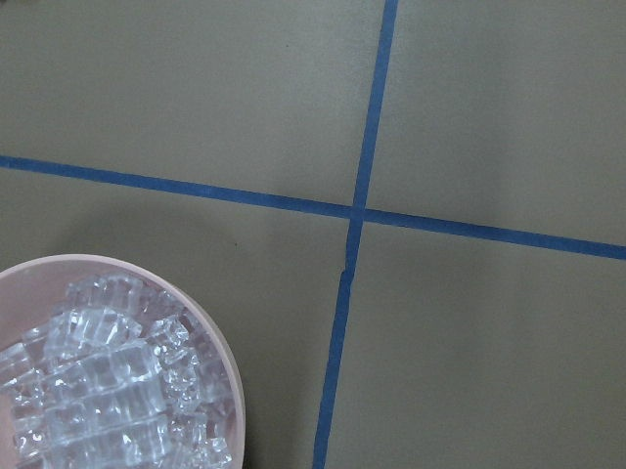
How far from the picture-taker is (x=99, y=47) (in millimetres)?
377

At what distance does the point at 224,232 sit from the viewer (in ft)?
1.17

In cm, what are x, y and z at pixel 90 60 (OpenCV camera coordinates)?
(-18.6, -14.4, 37.6)

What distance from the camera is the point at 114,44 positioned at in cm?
37.6

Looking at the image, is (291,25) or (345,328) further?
(291,25)

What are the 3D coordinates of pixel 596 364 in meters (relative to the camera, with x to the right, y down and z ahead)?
(0.205, 0.096, 0.327)

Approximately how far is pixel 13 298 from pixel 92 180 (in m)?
0.12

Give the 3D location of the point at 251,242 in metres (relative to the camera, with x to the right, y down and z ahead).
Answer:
(-0.049, 0.008, 0.353)

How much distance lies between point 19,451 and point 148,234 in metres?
0.17

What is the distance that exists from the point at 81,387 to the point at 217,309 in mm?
104

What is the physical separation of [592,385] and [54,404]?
375mm

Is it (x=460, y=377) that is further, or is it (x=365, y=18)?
(x=365, y=18)

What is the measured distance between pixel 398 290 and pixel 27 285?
9.87 inches

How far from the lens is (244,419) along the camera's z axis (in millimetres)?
254

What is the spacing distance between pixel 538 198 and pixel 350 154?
0.476 feet

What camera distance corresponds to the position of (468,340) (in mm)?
335

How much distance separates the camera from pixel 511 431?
328 mm

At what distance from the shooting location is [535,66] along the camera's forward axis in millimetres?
348

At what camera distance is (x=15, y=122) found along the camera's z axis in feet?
1.24

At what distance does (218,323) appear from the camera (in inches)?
13.77

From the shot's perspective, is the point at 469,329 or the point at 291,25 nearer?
the point at 469,329
